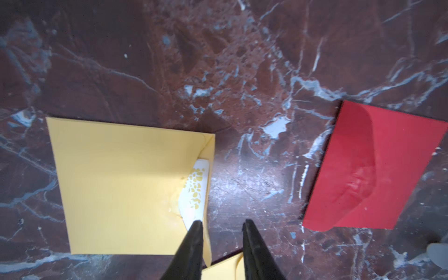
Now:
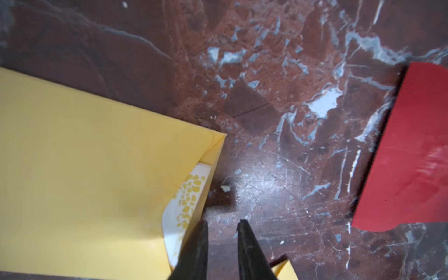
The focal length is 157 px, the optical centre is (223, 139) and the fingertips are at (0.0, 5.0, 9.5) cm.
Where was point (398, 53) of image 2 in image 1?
[335, 92]
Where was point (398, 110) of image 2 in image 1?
[335, 136]
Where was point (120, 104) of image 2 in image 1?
[125, 126]
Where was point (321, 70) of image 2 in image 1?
[272, 103]
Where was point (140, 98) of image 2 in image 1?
[134, 119]
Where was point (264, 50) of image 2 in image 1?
[227, 88]
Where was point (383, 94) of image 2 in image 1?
[325, 122]
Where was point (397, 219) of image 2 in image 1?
[333, 221]
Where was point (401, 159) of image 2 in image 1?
[337, 174]
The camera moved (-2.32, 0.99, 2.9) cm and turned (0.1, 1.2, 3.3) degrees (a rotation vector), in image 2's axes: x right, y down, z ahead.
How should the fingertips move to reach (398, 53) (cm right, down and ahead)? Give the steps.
Same point in image 1: (335, 92)
Lens distortion: small
Corrected for the turn = (335, 92) rotated by (-0.1, -1.2, -3.3) degrees = (327, 87)
Disparity in x = 327 − 398 = -71 px
Pixels from centre = 327 − 223 = 104 px
Depth = (focal length × move right − pixels from centre × move ahead) ÷ disparity = (157 × (-2.32) − 104 × 2.9) ÷ (-71) = (-364.24 − 301.6) ÷ (-71) = -665.84 ÷ (-71) = 9.4 cm
Right of the camera ≈ 10.5 cm
Down from the camera ≈ -4.8 cm
Offset = (right, down, depth) − fingertips = (10.5, -4.8, 9.4) − (0.0, 5.0, 9.5) = (10.5, -9.8, -0.1) cm
Is that point where the fingertips would close? no
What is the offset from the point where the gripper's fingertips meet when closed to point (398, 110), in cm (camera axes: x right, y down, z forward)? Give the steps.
Same point in image 1: (335, 136)
Lens distortion: small
Corrected for the turn = (335, 136) rotated by (-0.1, -1.2, -3.3) degrees = (330, 130)
Disparity in x = 330 − 398 = -68 px
Pixels from centre = 330 − 223 = 107 px
Depth = (focal length × move right − pixels from centre × move ahead) ÷ disparity = (157 × (-2.32) − 107 × 2.9) ÷ (-68) = (-364.24 − 310.3) ÷ (-68) = -674.54 ÷ (-68) = 9.9 cm
Right of the camera = (x − centre x) × depth ÷ focal length = (398 − 223) × 9.9 ÷ 157 = 11.0 cm
Down from the camera = (y − centre y) × depth ÷ focal length = (110 − 139) × 9.9 ÷ 157 = -1.8 cm
Offset = (right, down, depth) − fingertips = (11.0, -1.8, 9.9) − (0.0, 5.0, 9.5) = (11.0, -6.8, 0.4) cm
Is that point where the fingertips would close? no
